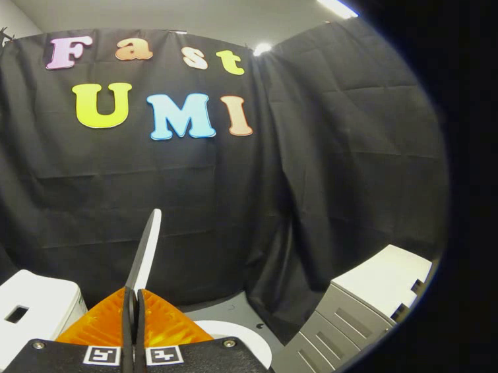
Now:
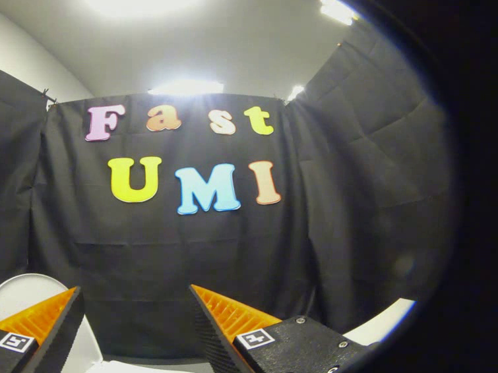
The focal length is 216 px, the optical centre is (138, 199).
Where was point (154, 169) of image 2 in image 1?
[124, 94]
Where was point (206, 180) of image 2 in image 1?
[179, 107]
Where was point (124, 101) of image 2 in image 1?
[91, 33]
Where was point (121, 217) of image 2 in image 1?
[89, 145]
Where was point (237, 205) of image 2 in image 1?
[213, 132]
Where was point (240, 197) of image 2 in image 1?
[214, 125]
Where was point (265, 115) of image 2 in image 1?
[236, 59]
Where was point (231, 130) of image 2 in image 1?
[203, 66]
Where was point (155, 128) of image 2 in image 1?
[125, 58]
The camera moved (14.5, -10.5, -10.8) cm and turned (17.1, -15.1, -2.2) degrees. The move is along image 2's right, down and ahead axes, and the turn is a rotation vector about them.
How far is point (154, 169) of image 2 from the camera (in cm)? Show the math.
In image 1: (124, 94)
Lens distortion: too large to triangulate
Estimated depth ≈ 133.0 cm
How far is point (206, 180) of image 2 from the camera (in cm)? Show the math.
In image 1: (179, 107)
Lens distortion: too large to triangulate
Estimated depth ≈ 126.5 cm
